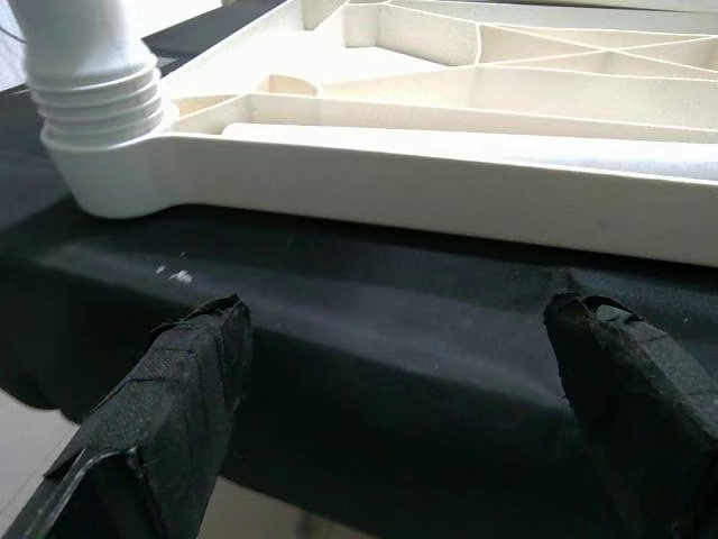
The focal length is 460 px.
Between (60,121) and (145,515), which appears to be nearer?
(145,515)

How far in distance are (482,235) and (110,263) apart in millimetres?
149

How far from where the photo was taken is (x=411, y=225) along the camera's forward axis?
183mm

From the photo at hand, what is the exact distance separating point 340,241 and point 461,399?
0.266ft

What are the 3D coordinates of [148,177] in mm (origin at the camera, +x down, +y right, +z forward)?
(-37, -92, 193)

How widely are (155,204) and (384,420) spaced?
138mm

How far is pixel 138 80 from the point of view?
0.577 feet

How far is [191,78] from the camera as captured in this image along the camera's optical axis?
237 millimetres

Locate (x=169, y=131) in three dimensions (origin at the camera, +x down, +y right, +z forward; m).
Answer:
(-0.057, -0.082, 0.192)

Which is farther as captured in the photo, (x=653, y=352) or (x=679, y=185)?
(x=679, y=185)

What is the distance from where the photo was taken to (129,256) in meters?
0.181

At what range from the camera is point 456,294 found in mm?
163

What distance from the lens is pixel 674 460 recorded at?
0.063 meters

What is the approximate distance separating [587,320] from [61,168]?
206 mm

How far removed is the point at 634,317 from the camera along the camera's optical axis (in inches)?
3.22

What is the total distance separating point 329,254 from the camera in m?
0.181

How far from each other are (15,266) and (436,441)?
0.178 metres

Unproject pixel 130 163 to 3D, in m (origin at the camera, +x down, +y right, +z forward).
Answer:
(-0.042, -0.096, 0.187)

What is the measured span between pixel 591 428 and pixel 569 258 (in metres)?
0.103

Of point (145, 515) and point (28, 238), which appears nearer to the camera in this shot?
point (145, 515)

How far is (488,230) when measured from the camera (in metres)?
0.176
